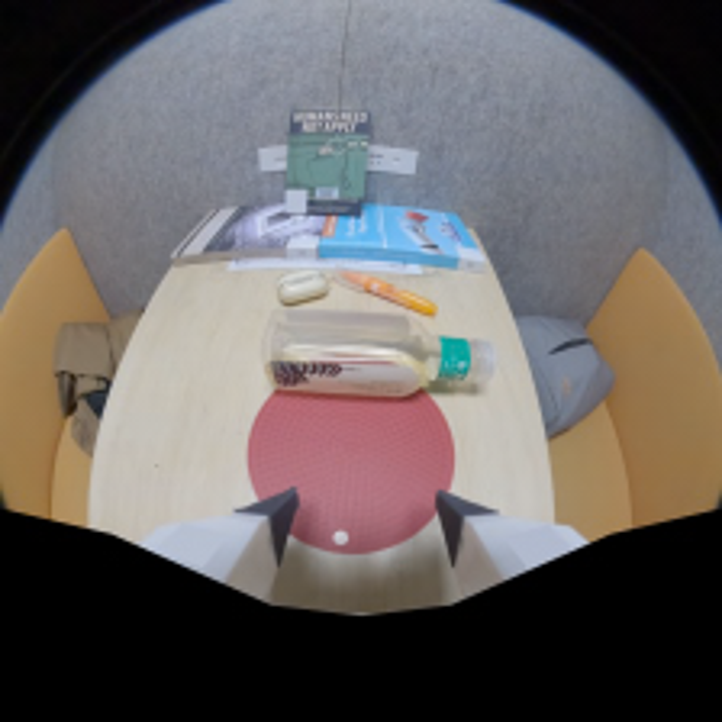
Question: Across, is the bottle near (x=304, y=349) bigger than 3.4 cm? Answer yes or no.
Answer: Yes

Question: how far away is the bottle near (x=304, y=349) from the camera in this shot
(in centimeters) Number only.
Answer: 21.3

